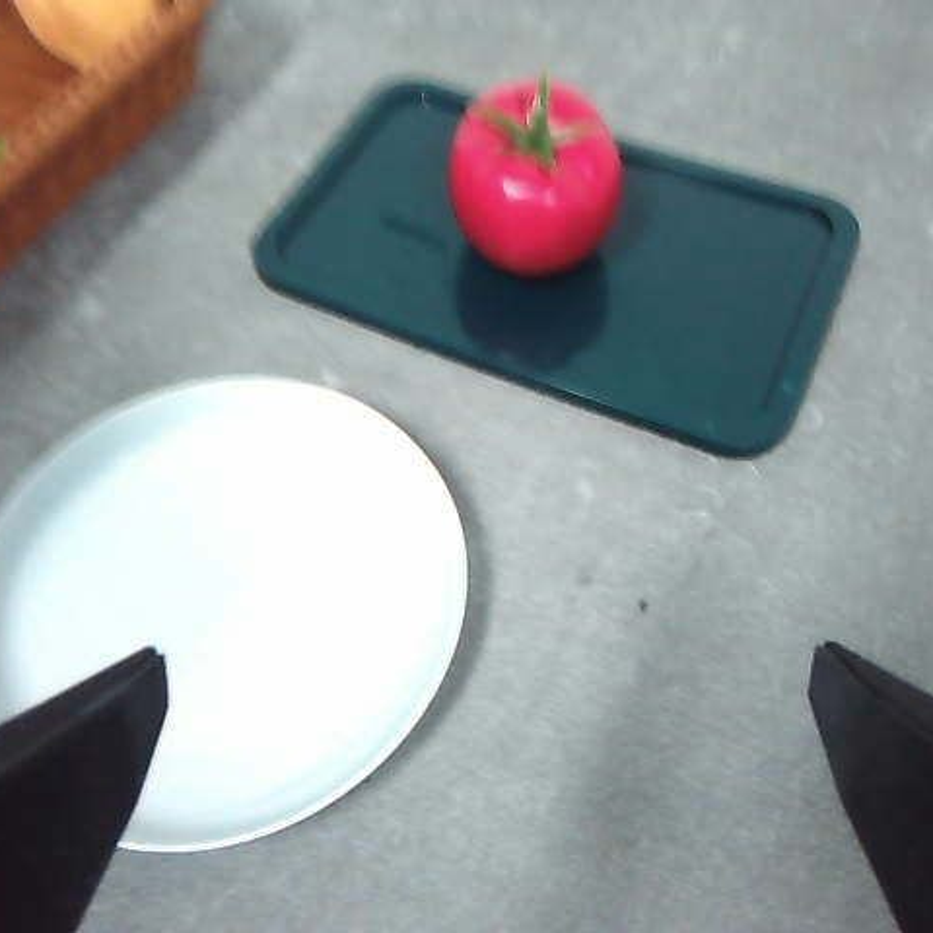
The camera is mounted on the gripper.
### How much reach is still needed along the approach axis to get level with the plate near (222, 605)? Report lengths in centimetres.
19.0 centimetres.

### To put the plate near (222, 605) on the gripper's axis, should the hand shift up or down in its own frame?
Down.

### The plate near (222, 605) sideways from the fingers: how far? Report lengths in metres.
0.102 metres to the left.

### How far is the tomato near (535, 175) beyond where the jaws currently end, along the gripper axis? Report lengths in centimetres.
28.2 centimetres.

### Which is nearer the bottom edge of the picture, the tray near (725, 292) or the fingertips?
The fingertips.

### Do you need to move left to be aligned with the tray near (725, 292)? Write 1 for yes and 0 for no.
0

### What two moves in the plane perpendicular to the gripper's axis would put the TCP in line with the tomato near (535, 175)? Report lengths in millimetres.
20 millimetres to the right and 52 millimetres up.

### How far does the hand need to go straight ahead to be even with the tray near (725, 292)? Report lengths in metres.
0.311 metres.

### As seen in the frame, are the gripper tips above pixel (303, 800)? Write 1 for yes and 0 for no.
1.

